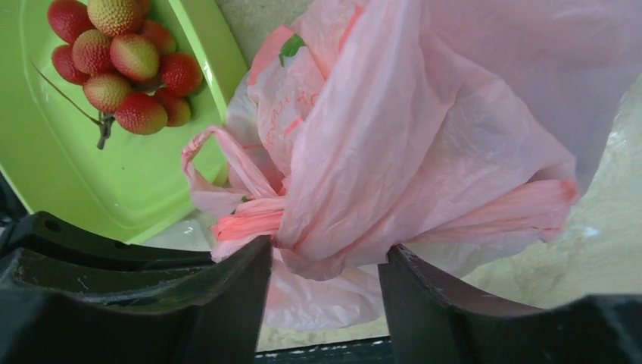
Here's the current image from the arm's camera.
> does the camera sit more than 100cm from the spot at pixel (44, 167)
nope
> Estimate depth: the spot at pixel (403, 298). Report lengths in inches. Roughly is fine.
4in
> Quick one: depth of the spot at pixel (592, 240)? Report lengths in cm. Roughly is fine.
23cm
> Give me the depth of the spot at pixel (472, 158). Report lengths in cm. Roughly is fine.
12cm
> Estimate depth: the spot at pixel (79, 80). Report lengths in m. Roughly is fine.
0.31m
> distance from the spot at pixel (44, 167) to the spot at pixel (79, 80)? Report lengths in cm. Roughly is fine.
18cm
